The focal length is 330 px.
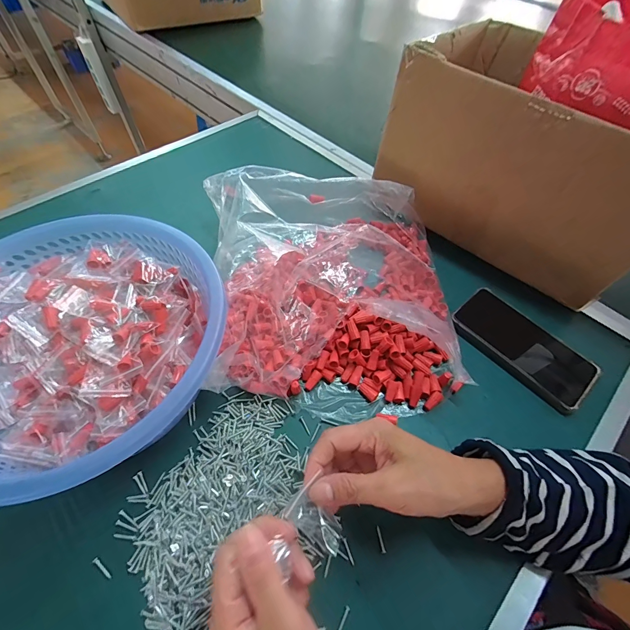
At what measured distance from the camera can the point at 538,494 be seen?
0.248 m

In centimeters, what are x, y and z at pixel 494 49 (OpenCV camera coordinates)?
(27.8, -41.1, 50.9)

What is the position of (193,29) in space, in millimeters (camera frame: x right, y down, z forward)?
(-345, -813, 937)

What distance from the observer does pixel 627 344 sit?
1.370 ft

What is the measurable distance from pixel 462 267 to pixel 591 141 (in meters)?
0.190

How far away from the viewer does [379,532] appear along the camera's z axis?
29.7 cm

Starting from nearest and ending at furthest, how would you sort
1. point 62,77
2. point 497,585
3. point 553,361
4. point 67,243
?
point 497,585
point 67,243
point 553,361
point 62,77

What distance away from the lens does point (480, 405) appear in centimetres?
36.9

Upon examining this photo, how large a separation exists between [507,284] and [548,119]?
205 mm

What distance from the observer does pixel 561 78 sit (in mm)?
365

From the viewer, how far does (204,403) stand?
14.05 inches

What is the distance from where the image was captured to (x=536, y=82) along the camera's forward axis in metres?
0.413

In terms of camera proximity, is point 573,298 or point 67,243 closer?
point 67,243

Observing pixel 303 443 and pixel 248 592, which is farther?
pixel 303 443

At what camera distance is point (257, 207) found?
0.434 metres

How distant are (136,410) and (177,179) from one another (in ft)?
1.543

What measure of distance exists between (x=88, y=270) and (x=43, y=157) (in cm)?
195.4

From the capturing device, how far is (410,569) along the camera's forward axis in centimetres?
28.6

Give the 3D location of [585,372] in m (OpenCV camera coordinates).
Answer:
(0.320, 0.068, 0.389)

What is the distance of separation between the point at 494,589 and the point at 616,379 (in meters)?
0.267

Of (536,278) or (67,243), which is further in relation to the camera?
(536,278)

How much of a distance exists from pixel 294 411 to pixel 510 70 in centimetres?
62.2

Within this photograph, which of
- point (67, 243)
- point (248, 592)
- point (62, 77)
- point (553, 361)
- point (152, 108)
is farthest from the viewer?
point (152, 108)
